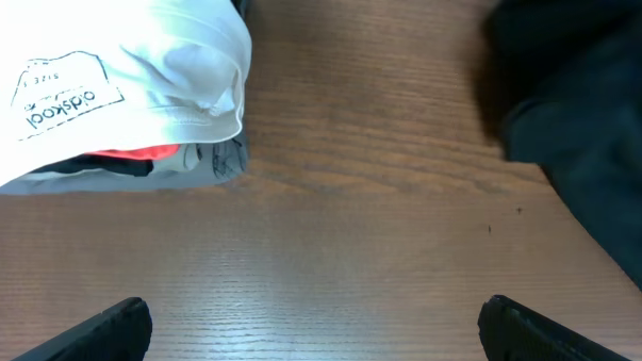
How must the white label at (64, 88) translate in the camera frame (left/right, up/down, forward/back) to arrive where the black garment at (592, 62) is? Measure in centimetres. right by 34.8, up by 4.9 and forward by 9.2
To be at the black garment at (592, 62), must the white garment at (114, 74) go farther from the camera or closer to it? farther
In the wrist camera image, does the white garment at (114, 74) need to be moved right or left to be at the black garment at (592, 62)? right
